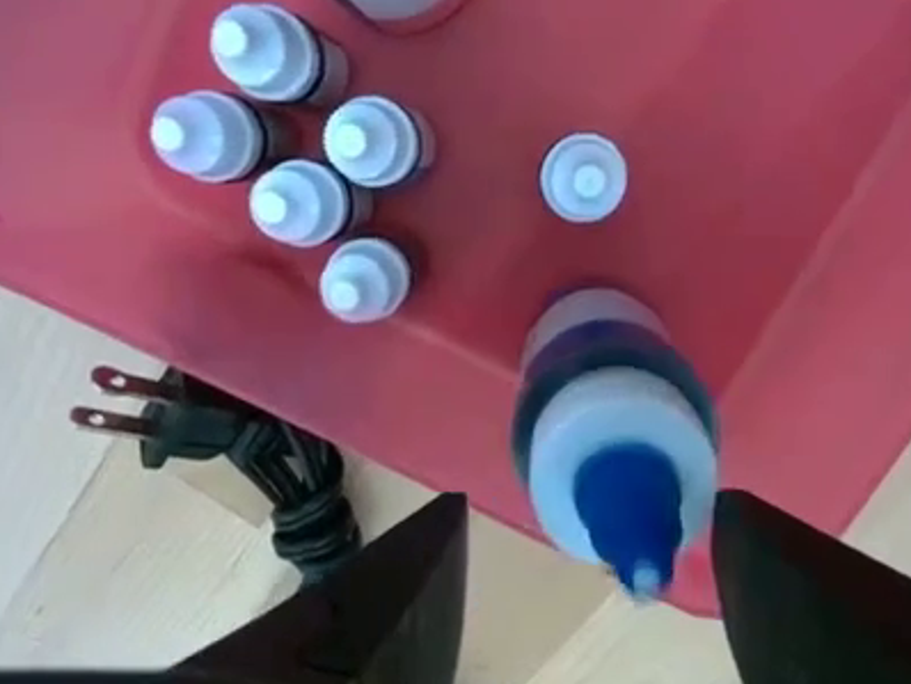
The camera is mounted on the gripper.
Euclidean distance to the pink tray at <891, 232> from fingertips (m) ... 0.129
gripper tip distance to the blue bottle at <612, 438> (m) ... 0.013
